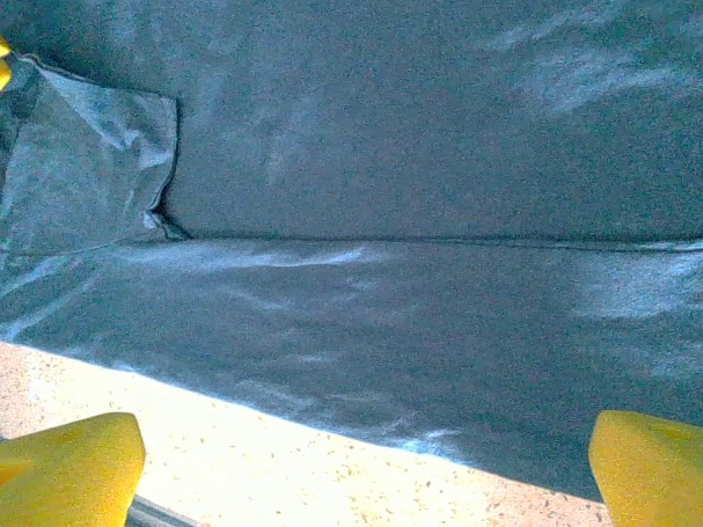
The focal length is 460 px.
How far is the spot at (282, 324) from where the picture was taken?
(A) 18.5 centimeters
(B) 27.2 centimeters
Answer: (B)
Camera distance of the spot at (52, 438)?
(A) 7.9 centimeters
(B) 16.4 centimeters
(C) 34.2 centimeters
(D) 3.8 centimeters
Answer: (A)
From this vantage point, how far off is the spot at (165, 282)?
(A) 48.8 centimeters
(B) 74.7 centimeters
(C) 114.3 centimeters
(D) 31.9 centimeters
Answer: (D)
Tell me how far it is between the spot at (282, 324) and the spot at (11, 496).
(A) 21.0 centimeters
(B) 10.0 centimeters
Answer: (A)
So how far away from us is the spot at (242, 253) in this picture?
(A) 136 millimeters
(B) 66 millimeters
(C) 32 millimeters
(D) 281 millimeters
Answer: (D)
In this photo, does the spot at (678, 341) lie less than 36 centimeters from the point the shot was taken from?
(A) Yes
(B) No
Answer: (A)
